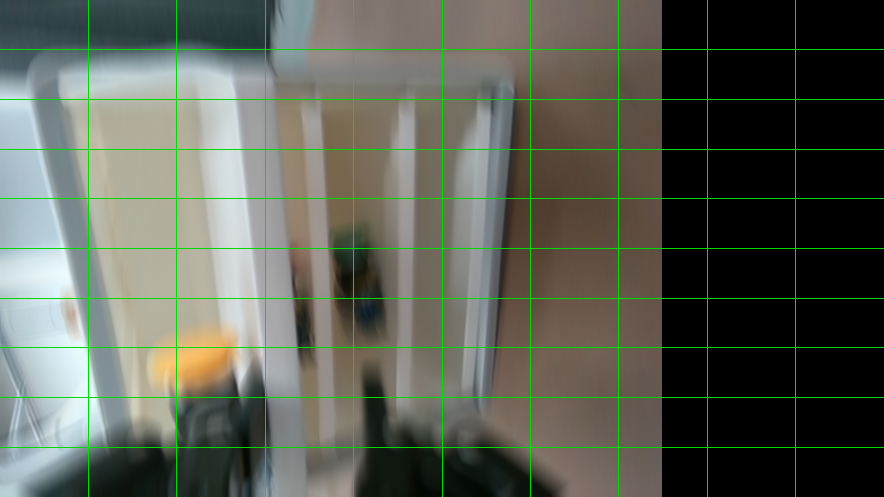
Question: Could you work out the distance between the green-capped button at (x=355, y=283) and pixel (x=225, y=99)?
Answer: 0.241 meters

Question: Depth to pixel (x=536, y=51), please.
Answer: 0.286 meters

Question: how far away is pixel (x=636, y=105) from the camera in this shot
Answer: 0.232 meters

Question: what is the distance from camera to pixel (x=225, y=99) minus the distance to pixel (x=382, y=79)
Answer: -0.130 meters

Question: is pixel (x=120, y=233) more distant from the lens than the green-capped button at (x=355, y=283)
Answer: no

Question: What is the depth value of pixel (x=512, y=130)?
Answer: 0.313 meters

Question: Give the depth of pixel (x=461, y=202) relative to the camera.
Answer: 0.342 meters

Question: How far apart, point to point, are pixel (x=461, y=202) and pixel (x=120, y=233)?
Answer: 0.248 meters

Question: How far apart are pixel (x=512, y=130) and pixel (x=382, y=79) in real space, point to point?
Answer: 0.118 meters

